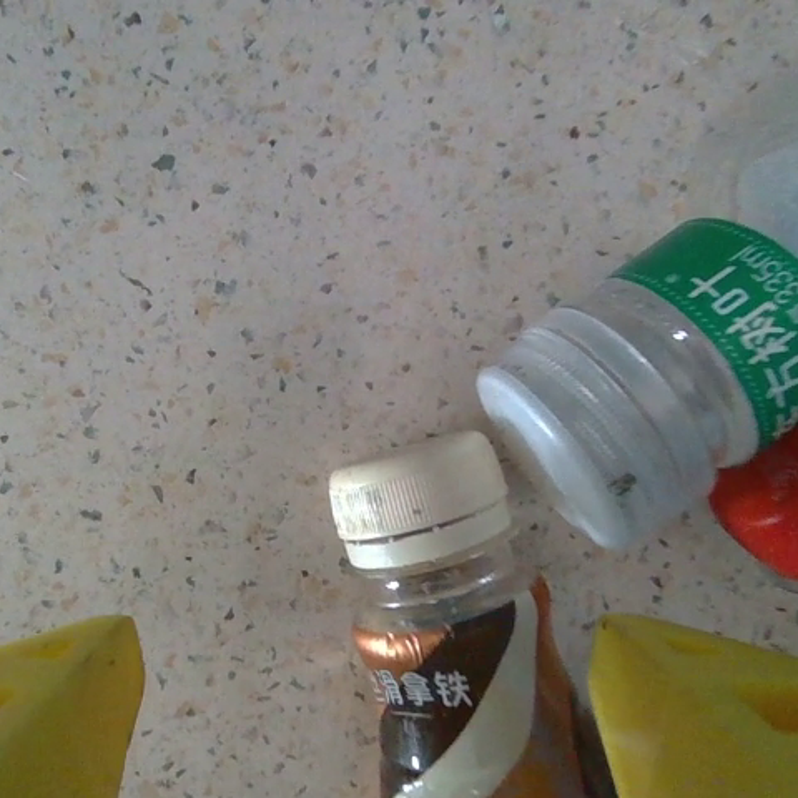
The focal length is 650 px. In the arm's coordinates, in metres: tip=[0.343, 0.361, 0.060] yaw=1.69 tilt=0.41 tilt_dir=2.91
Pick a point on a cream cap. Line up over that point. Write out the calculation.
Cream cap: pixel (419, 501)
Where the gripper would land: (331, 550)
Offset right in the picture ≈ 0.012 m
Offset up in the picture ≈ 0.018 m
Picture right, in the arm's axes = (cos(yaw), sin(yaw)) = (cos(1.69), sin(1.69)) = (-0.119, 0.993)
Picture up, in the arm's axes = (-sin(yaw), cos(yaw)) = (-0.993, -0.119)
Move = offset right * picture right + offset up * picture up = 0.012 * (-0.119, 0.993) + 0.018 * (-0.993, -0.119) = (-0.019, 0.010) m
Target = tip + move = (0.343, 0.361) + (-0.019, 0.010) = (0.324, 0.371) m
Length of the move = sqrt((-0.019)^2 + 0.010^2) = 0.021 m
Already lined up (within 0.02 m)? 0.021 >= 0.02, so no
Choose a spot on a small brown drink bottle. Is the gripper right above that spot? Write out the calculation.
Small brown drink bottle: pixel (461, 717)
Where the gripper would land: (331, 550)
Offset right in the picture ≈ 0.017 m
Offset up in the picture ≈ -0.017 m
Picture right, in the arm's axes = (cos(yaw), sin(yaw)) = (cos(1.69), sin(1.69)) = (-0.119, 0.993)
Picture up, in the arm's axes = (-sin(yaw), cos(yaw)) = (-0.993, -0.119)
Move = offset right * picture right + offset up * picture up = 0.017 * (-0.119, 0.993) + (-0.017) * (-0.993, -0.119) = (0.015, 0.019) m
Target = tip + move = (0.343, 0.361) + (0.015, 0.019) = (0.358, 0.380) m
Length of the move = sqrt(0.015^2 + 0.019^2) = 0.024 m
Lined up (within 0.02 m)? 0.024 >= 0.02, so no
